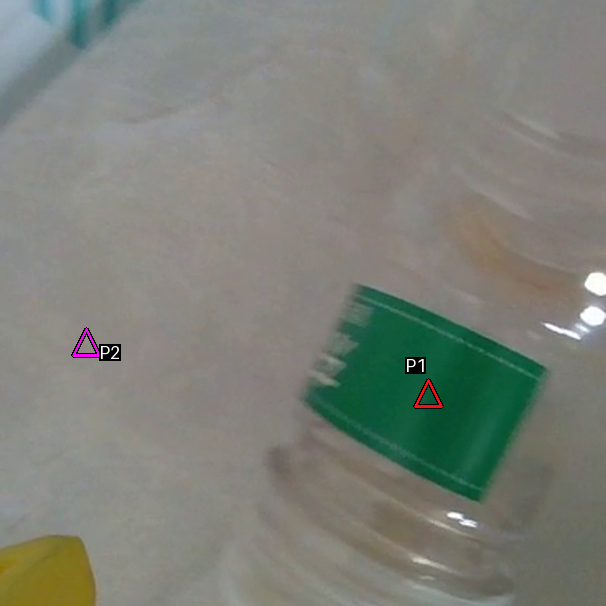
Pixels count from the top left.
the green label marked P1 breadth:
1.8 cm
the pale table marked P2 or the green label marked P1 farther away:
The pale table
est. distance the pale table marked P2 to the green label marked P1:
10.3 cm
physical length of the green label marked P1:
2.7 cm
